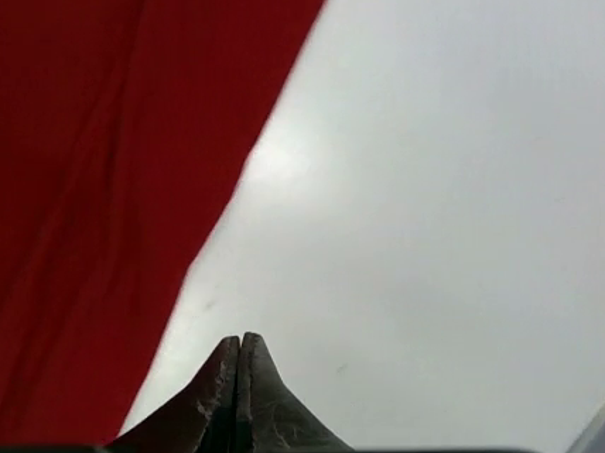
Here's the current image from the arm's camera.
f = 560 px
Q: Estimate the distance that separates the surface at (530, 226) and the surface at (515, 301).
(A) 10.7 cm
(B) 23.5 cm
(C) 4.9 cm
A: C
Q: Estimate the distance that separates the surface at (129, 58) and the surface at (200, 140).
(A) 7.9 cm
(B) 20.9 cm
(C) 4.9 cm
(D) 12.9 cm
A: C
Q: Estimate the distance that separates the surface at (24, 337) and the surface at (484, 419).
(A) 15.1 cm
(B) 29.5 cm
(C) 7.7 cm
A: B
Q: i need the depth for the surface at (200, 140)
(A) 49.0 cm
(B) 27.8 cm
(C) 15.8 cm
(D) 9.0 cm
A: B
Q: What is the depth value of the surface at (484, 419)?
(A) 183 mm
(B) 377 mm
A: B
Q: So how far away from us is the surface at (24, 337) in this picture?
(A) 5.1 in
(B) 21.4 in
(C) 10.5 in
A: C
